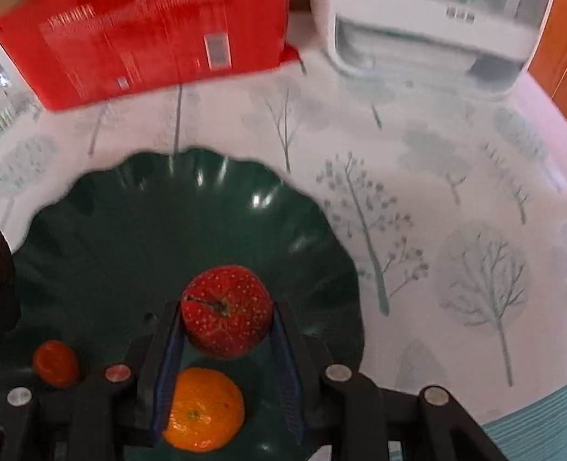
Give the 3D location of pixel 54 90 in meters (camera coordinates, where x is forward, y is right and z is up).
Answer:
(0.261, -0.230, 0.146)

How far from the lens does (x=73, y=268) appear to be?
19.7 cm

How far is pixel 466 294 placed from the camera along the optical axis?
8.33 inches

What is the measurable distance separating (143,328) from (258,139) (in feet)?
0.575

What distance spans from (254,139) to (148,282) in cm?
14.6

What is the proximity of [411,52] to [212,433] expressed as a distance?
36.3 cm

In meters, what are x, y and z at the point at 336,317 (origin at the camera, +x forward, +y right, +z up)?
(0.180, 0.030, -0.048)

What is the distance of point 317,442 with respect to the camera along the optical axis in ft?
0.215

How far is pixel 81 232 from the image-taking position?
0.207 metres

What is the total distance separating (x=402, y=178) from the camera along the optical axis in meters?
0.257

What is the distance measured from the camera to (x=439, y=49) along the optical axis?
0.931 feet

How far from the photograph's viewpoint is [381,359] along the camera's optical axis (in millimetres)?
190

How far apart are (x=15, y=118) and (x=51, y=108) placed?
2.77 inches

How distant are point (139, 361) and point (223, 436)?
89 mm

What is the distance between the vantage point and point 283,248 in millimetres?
206

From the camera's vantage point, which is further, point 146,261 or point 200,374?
point 146,261

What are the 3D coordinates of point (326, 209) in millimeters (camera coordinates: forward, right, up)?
(240, 31, 15)

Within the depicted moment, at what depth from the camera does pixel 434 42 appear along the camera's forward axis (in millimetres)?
271

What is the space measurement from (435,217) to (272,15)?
22.5 centimetres

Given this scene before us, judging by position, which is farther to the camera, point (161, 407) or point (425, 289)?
point (425, 289)

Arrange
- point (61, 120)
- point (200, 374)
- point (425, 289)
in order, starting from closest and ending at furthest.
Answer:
point (200, 374) < point (425, 289) < point (61, 120)

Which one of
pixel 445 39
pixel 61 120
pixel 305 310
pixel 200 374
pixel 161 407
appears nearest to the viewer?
pixel 161 407
